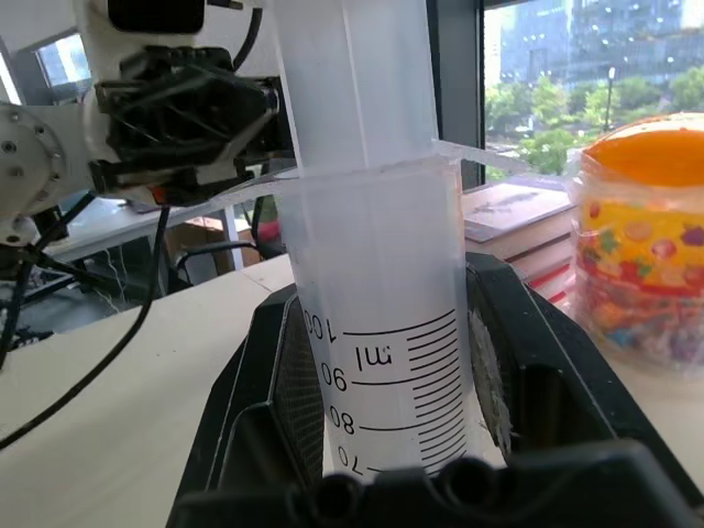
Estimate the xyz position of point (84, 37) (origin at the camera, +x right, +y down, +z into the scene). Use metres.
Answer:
(-0.100, -0.086, 0.165)

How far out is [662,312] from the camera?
1.069 ft

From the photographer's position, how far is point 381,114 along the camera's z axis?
0.074 metres

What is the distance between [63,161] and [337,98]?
0.717ft

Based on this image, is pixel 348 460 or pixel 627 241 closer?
pixel 348 460

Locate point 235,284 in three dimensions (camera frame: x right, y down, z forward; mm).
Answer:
(-154, 30, 610)

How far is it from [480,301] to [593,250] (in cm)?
31.5

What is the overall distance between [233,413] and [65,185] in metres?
0.240

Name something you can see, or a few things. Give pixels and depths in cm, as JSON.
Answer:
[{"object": "barrel", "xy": [385, 331], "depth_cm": 8.0}]

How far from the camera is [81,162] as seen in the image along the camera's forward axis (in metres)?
0.236

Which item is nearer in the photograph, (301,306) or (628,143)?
(301,306)

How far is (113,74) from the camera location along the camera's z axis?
16.8cm

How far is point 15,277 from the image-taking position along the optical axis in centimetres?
26.3

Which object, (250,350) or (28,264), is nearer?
(250,350)

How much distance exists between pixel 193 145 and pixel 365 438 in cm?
12.3

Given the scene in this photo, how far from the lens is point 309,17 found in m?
0.070

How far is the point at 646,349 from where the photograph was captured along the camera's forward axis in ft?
1.113

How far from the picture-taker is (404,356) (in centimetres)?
8.2
